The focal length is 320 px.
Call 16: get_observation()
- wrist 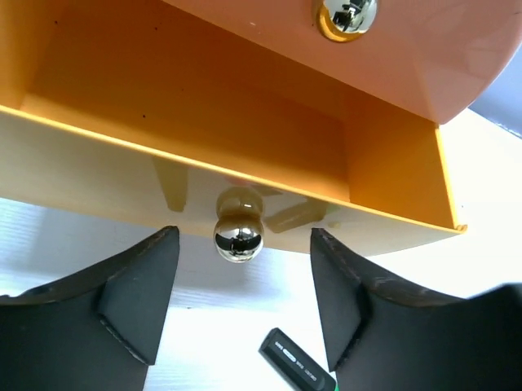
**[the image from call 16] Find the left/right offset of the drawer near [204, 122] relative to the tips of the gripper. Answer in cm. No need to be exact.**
3 left

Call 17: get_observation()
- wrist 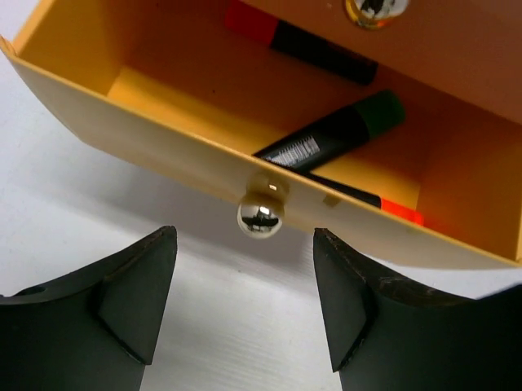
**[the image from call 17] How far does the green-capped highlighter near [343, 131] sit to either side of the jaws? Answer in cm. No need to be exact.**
6 right

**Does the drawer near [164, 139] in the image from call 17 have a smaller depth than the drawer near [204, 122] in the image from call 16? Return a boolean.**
true

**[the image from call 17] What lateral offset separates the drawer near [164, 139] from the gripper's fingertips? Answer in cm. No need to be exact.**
3 left

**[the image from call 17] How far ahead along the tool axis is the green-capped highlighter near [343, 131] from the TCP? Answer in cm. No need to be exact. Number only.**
7

